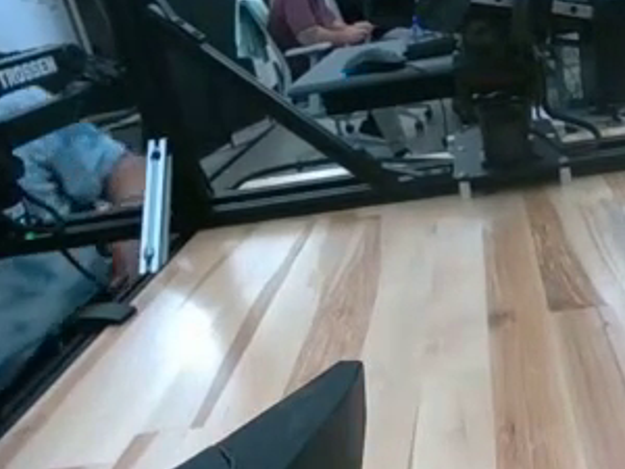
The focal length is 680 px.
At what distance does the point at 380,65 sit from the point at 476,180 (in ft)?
0.531

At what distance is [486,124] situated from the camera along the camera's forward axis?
68.9 cm

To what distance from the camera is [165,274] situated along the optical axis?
2.277 feet

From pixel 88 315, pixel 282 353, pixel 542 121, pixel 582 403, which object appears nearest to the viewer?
pixel 582 403

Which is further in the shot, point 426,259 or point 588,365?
point 426,259

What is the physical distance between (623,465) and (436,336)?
175 mm

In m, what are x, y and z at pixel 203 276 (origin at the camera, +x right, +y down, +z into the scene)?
(-0.098, 0.040, 0.665)

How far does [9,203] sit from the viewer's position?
34.05 inches

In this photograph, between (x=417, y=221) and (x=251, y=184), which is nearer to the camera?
(x=417, y=221)

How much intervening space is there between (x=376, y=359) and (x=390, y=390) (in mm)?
41

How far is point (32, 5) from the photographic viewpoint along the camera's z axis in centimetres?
391.4

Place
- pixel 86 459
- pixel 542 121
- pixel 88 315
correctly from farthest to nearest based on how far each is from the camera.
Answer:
pixel 542 121, pixel 88 315, pixel 86 459

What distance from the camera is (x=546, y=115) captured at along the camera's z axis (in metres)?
0.706

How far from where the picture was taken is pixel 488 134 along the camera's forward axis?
692 millimetres

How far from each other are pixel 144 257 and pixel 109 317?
11.8cm

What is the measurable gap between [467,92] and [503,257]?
18.6cm

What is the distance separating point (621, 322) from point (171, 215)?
0.512 metres

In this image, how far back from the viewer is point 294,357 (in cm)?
47.8

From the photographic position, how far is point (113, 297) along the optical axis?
2.257 ft

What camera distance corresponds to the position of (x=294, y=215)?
77.3 cm

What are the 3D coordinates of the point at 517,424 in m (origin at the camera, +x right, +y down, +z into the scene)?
(0.111, 0.103, 0.350)

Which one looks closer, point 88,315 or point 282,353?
point 282,353

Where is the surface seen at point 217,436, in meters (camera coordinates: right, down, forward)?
(-0.054, 0.120, 0.413)
